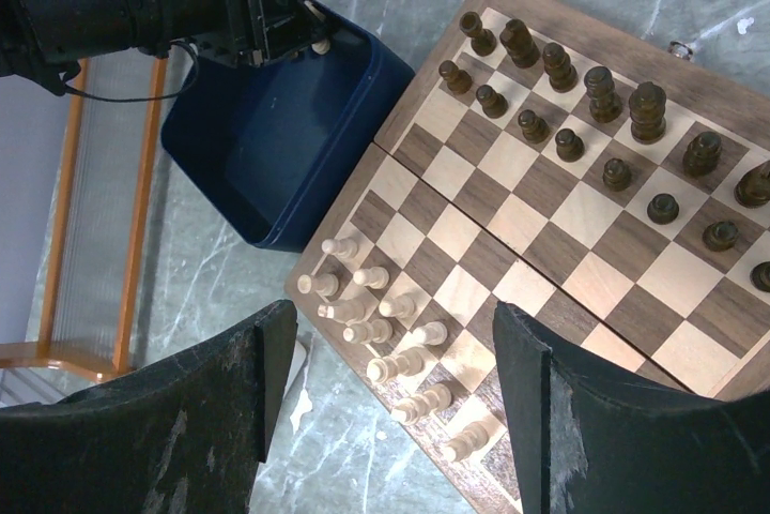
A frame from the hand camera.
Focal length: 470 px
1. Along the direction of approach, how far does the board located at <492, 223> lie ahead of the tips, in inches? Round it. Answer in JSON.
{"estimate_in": 5}
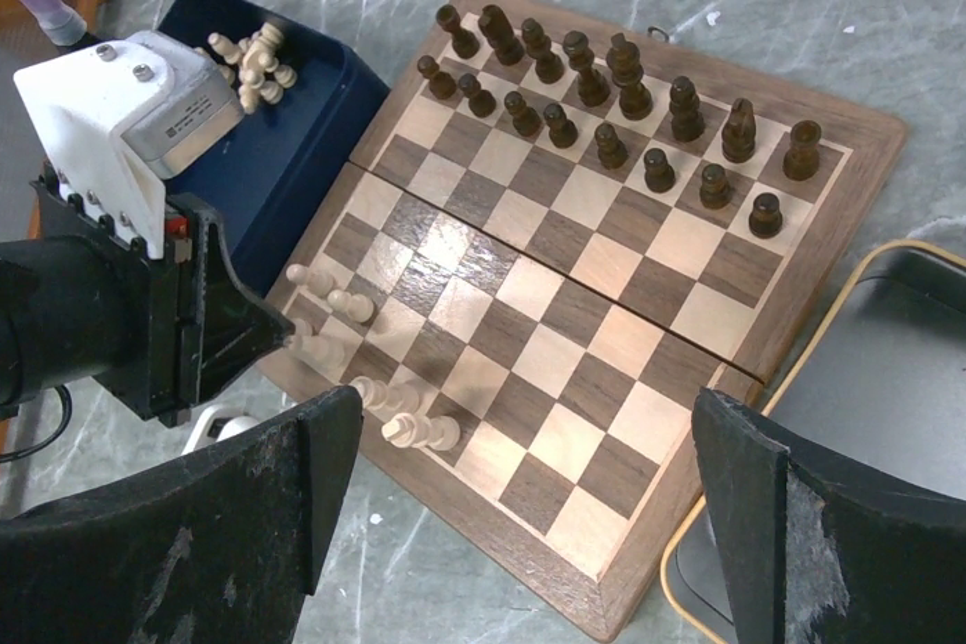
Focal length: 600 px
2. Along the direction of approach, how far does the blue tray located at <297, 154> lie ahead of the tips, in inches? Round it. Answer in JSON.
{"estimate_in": 9}
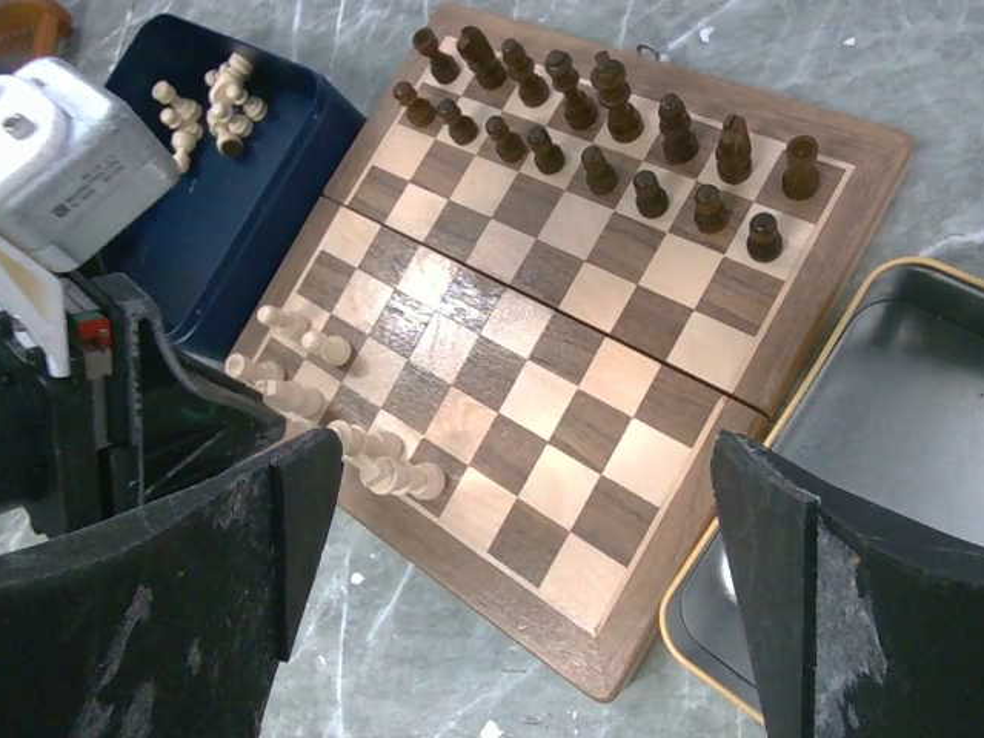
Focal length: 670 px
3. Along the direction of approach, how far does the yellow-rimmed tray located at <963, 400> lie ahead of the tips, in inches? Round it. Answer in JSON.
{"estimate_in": 4}
